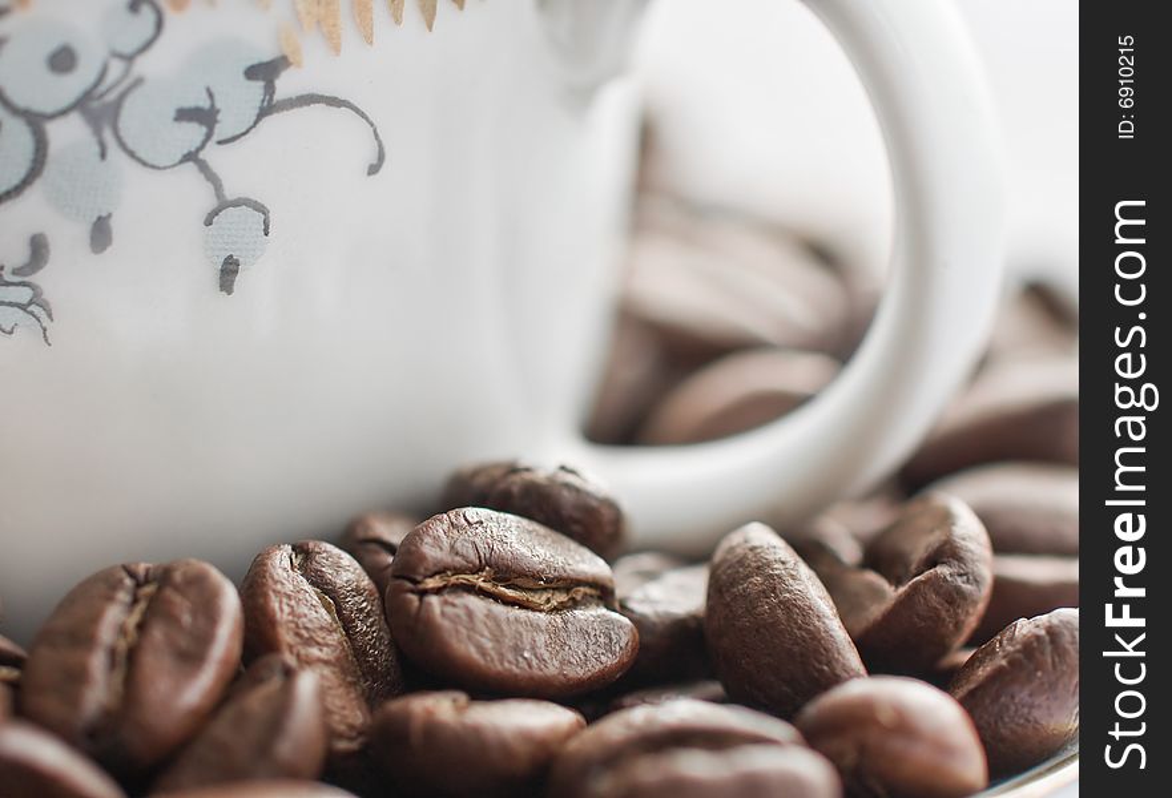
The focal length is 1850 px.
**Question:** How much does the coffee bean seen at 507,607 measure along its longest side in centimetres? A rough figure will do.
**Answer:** 1 centimetre.

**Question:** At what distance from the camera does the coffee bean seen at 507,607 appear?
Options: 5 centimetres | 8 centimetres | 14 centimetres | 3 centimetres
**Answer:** 8 centimetres

